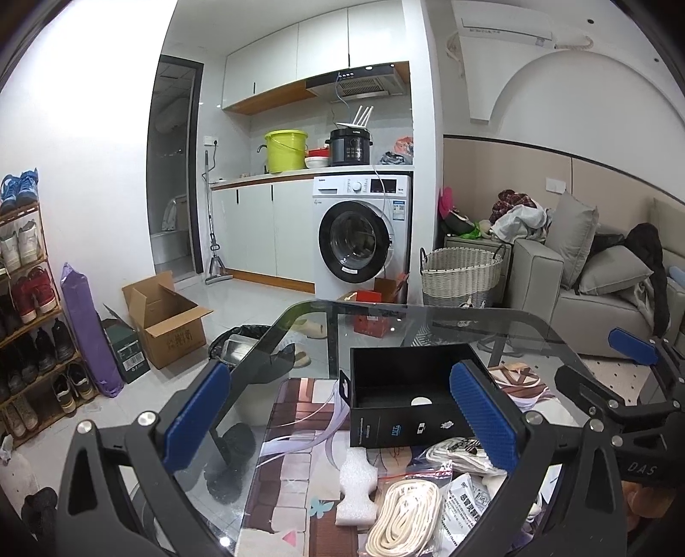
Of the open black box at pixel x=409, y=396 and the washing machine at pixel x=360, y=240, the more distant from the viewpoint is the washing machine.
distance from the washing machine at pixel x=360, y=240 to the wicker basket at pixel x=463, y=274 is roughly 2 ft
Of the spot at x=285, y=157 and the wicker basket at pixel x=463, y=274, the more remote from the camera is the spot at x=285, y=157.
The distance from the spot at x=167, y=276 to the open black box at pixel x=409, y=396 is 4 ft.
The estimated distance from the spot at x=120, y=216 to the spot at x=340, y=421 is 5 ft.
